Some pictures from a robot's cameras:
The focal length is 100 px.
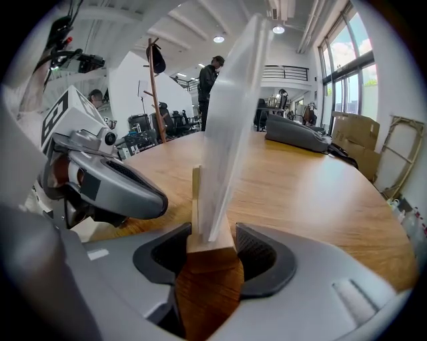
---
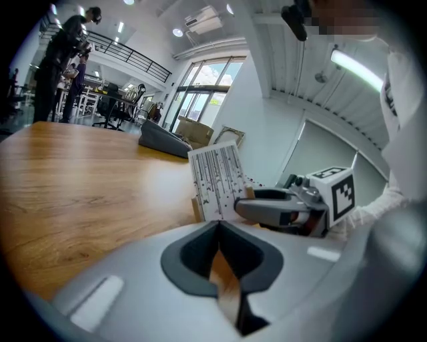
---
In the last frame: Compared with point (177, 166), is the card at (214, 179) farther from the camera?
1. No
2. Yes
1. No
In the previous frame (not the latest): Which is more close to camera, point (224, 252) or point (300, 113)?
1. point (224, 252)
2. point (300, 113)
1. point (224, 252)
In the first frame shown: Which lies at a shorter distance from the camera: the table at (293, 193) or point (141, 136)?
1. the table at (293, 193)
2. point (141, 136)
1. the table at (293, 193)
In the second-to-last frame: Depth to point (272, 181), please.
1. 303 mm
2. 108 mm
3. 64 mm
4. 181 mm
4. 181 mm
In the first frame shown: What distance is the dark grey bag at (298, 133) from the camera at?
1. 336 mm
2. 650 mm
1. 336 mm
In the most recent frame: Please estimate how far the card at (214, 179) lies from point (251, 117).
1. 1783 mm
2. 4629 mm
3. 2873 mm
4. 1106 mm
3. 2873 mm
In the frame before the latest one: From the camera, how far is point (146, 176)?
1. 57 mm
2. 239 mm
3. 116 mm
2. 239 mm
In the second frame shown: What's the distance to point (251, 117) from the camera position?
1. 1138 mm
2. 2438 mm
2. 2438 mm
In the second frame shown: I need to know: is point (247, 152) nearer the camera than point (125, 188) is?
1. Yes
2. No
2. No
